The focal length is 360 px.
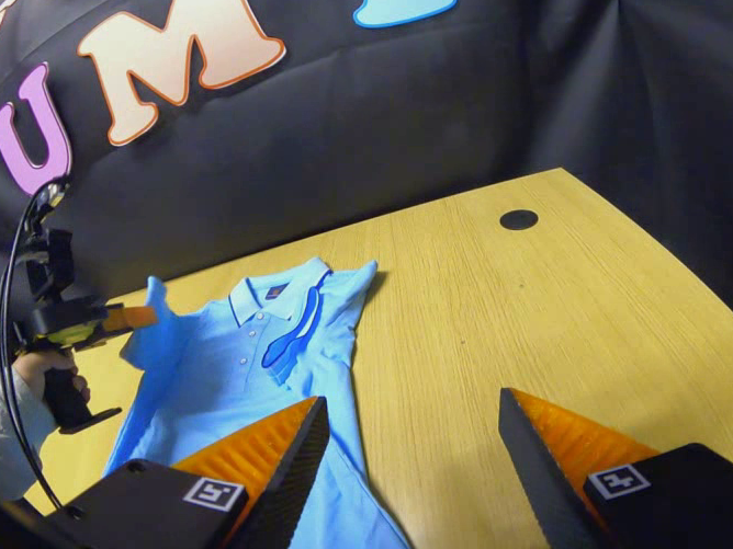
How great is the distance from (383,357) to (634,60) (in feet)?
2.494

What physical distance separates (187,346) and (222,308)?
0.087m

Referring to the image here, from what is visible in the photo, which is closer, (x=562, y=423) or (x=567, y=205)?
(x=562, y=423)

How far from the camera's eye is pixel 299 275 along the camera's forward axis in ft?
1.601

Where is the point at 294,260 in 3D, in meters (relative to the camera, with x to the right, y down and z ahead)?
(-0.118, -0.025, 0.565)

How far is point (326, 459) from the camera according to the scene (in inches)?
9.75

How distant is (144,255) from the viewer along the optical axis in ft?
2.086

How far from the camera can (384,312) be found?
387 mm

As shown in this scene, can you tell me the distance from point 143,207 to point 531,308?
0.679 m

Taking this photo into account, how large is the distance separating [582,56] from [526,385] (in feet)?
2.117

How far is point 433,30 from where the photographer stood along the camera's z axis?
408 millimetres

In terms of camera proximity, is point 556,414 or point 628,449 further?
point 556,414

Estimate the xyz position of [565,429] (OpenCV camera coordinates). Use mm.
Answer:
(68, 64, 98)

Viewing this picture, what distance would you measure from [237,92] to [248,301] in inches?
14.43

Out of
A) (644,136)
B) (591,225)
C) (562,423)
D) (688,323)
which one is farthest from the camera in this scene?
(644,136)

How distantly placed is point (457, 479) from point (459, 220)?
401 mm

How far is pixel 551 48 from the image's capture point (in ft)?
1.405

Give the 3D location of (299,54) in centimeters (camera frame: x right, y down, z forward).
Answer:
(-11.5, -37.4, 42.7)

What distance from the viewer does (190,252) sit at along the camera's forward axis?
2.086 feet

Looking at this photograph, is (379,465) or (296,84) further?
(296,84)

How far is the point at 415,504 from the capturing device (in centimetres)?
19.8

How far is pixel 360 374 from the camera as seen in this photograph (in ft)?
1.060

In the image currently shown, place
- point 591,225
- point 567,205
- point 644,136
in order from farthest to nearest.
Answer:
point 644,136 → point 567,205 → point 591,225
